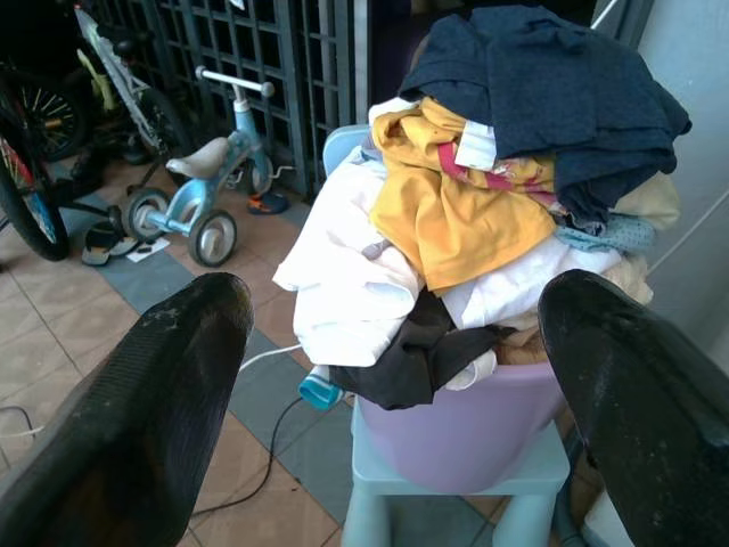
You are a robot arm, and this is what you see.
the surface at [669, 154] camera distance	35 cm
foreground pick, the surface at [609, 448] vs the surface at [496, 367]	the surface at [609, 448]
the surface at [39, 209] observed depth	132 cm
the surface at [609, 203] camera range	37 cm
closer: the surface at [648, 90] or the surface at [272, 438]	the surface at [648, 90]
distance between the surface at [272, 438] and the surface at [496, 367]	71 cm
